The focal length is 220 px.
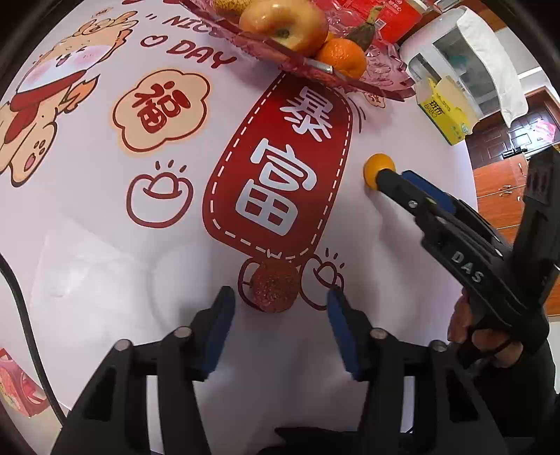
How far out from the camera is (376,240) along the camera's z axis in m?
0.19

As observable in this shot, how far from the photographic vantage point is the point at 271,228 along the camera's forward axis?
0.491 feet

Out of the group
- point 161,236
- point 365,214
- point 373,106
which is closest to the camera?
point 161,236

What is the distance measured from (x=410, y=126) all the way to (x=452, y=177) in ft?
0.51

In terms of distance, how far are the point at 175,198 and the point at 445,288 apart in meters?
0.35

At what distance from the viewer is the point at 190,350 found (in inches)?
2.70

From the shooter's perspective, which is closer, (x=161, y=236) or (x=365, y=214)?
(x=161, y=236)

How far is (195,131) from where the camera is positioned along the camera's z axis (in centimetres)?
13.6

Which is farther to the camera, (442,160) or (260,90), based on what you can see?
(442,160)

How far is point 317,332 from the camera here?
153 mm

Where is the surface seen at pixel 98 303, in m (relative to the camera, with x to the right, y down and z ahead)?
(-0.115, 0.042, 0.097)

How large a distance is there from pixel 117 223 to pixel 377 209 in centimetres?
22.0

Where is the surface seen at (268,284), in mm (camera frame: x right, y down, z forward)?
(-6, 26, 118)

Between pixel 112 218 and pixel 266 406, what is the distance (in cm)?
17.4

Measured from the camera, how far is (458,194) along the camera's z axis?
1.027 ft

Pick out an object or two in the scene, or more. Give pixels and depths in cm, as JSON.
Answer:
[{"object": "red lychee", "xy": [275, 291], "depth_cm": 11.7}]

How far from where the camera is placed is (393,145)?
23.0 cm

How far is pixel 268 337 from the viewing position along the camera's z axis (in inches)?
5.43
